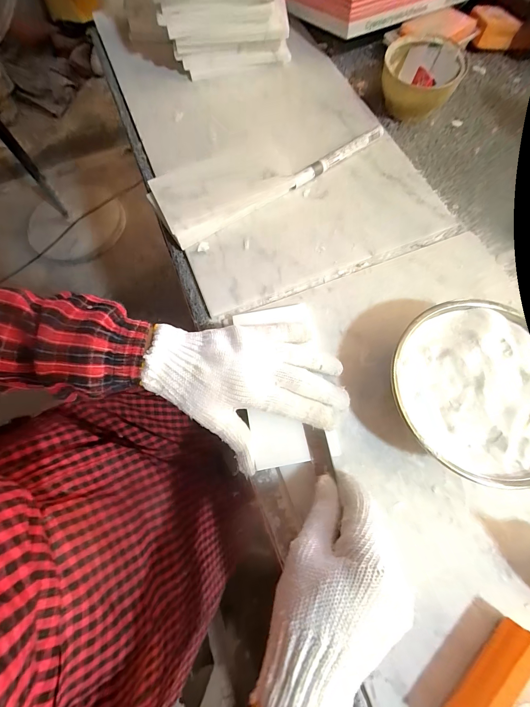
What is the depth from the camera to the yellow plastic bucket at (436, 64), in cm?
41.2
